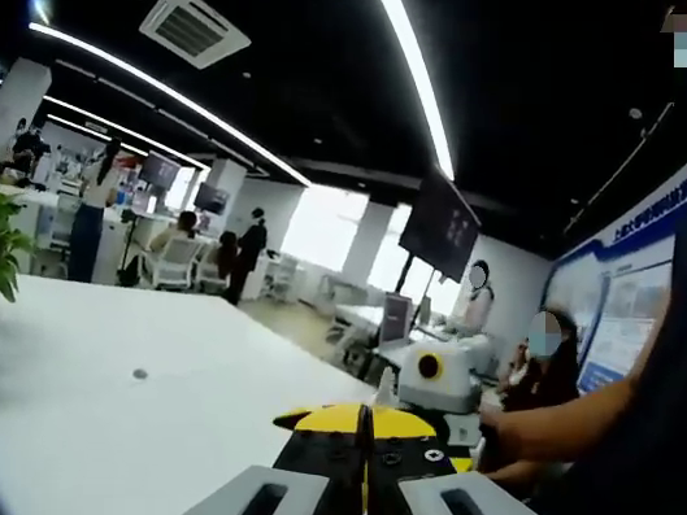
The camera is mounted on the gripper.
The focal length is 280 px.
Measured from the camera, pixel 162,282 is 85 in away.
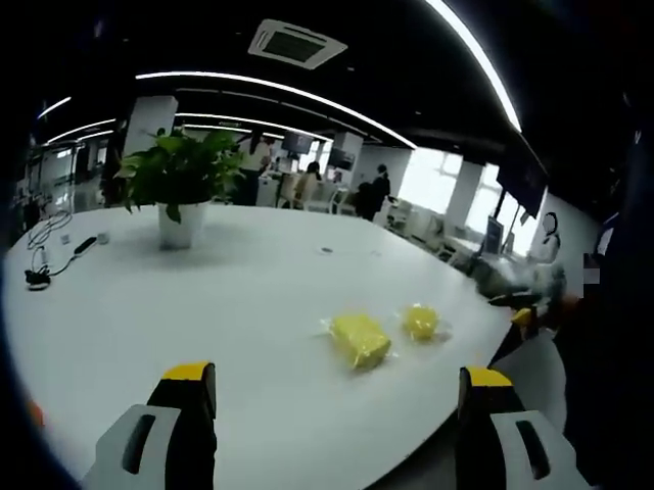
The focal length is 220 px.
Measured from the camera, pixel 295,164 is 128 in away.
